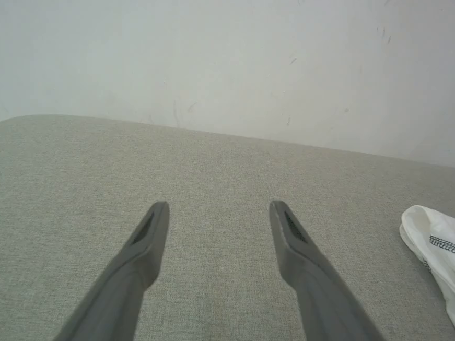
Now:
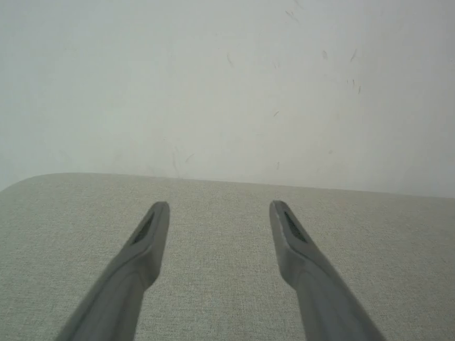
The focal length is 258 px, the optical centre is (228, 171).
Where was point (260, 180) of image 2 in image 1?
[266, 136]
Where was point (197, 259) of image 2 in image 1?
[208, 218]
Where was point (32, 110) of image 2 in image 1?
[11, 39]
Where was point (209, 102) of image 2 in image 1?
[217, 42]
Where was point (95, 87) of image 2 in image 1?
[84, 15]
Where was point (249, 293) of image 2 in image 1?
[268, 258]
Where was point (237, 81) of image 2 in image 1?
[252, 19]
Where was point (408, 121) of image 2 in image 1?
[431, 82]
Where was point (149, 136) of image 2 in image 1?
[147, 78]
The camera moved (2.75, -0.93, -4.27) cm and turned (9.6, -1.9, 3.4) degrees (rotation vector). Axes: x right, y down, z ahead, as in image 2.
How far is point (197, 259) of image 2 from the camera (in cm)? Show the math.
Match in image 1: (208, 218)
Lens distortion: small
Corrected for the turn = (208, 218) rotated by (-9.6, 1.9, -3.4) degrees = (220, 265)
Parallax in x = 220 - 197 = 23 px
Pixels from centre = 220 - 228 = -8 px
Depth = (focal length × move right - pixels from centre × move ahead) / parallax = (258 × 2.75 - (-8) × (-4.27)) / 23 = (709.5 - 34.16) / 23 = 675.34 / 23 = 29.4 cm
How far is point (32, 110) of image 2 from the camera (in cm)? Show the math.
Match in image 1: (11, 39)
Lens distortion: too large to triangulate
Depth ≈ 58.5 cm
